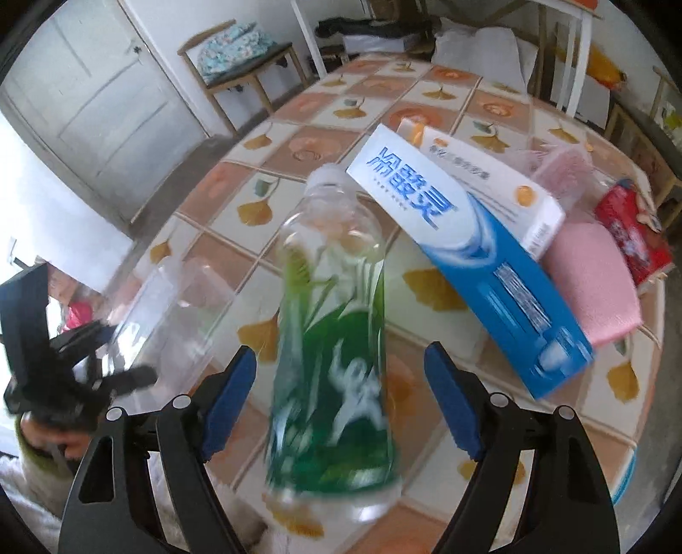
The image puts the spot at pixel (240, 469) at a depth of 15.1 cm.
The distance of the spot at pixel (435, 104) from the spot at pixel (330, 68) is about 152.0 cm.
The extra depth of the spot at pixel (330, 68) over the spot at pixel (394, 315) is 110.8 cm.
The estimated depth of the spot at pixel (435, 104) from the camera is 28.6 cm.
